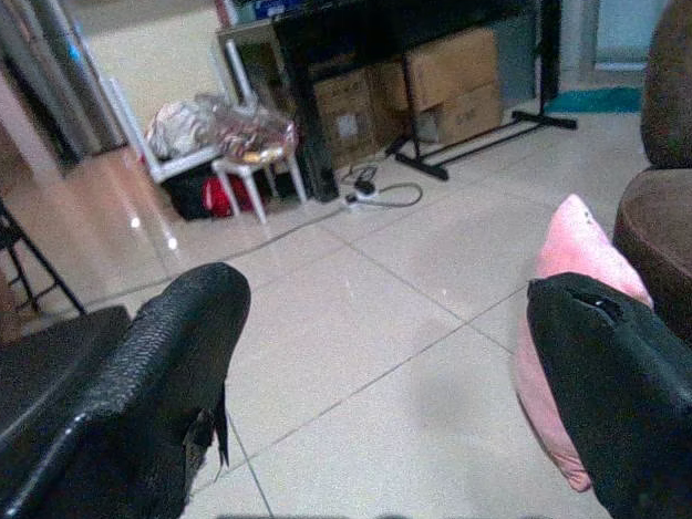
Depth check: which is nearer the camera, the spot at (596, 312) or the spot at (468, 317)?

The spot at (596, 312).

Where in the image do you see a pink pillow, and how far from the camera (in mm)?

(580, 249), 619 millimeters

